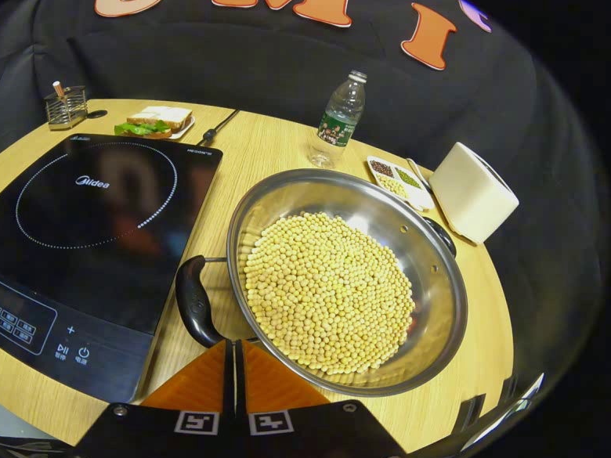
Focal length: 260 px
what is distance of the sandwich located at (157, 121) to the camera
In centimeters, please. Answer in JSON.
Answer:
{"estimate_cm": 34.4}
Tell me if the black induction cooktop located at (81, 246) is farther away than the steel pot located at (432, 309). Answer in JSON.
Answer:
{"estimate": false}
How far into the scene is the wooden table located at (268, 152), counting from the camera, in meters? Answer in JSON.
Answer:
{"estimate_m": 0.458}
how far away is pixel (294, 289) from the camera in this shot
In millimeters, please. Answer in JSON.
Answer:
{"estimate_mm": 242}
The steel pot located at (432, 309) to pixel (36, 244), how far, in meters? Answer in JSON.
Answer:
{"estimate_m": 0.427}
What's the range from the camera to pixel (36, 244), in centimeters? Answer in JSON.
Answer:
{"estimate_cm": 12.3}
